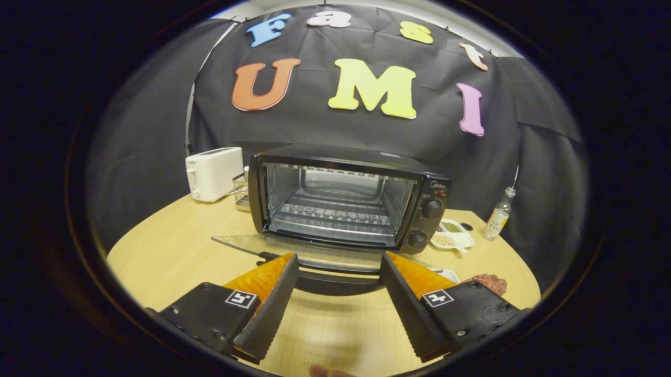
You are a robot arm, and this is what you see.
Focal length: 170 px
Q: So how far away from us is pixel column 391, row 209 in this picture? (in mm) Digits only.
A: 365
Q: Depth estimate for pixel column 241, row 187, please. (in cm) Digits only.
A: 53.2
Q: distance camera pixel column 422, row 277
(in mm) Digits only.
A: 92
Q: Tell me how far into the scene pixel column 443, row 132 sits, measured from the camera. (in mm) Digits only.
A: 562
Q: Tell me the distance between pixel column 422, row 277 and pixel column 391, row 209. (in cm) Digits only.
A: 28.0
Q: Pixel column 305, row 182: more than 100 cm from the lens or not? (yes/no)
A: No
